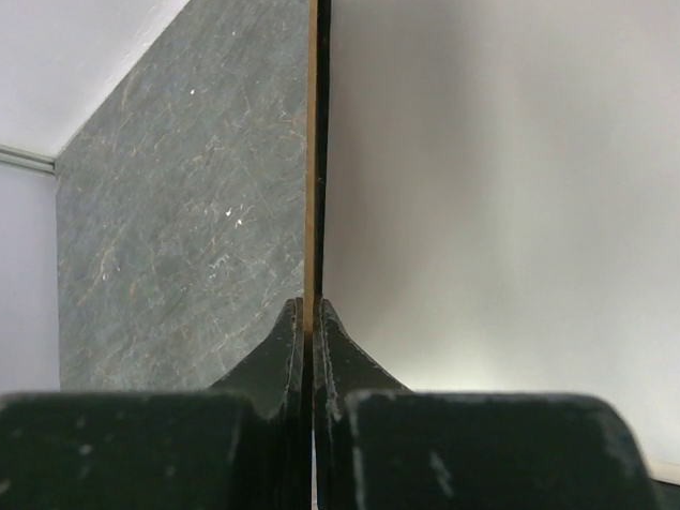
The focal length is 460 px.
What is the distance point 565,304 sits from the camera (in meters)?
0.30

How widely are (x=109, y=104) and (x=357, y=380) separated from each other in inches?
33.75

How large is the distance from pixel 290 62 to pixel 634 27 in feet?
1.05

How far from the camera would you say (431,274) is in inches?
14.46

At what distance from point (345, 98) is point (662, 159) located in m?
0.26

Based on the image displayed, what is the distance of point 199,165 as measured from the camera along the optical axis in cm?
58.6

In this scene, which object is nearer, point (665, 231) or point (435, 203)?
point (665, 231)

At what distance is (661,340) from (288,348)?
26.0cm

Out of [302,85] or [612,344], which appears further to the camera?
[302,85]

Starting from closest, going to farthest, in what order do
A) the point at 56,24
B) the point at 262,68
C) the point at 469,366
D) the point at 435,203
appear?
the point at 469,366 → the point at 435,203 → the point at 262,68 → the point at 56,24

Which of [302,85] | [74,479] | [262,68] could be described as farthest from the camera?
[262,68]

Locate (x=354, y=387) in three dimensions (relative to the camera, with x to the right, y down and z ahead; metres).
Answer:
(0.002, 0.023, 0.080)

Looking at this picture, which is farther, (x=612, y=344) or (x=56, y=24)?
(x=56, y=24)

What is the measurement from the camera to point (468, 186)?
1.170 feet

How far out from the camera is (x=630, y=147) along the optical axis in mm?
295

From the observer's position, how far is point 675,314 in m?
0.27

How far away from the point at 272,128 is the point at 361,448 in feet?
1.66

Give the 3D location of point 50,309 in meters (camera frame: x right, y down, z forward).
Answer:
(-0.545, 0.102, 0.837)

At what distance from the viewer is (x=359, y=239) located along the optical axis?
16.27 inches

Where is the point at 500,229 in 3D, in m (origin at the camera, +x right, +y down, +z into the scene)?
(0.115, -0.018, 0.338)

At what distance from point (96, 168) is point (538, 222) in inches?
28.98

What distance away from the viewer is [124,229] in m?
0.69

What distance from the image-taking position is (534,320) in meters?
0.32
